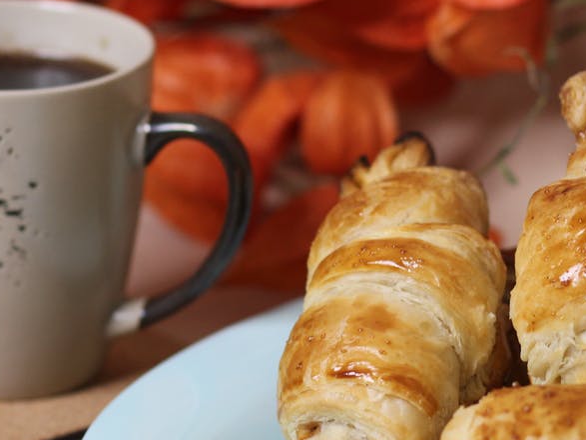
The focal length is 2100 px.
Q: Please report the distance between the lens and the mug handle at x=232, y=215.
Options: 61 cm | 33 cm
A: 61 cm
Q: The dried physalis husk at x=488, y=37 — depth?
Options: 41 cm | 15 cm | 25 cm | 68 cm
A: 68 cm
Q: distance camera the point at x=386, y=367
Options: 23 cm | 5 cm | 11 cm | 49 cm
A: 49 cm
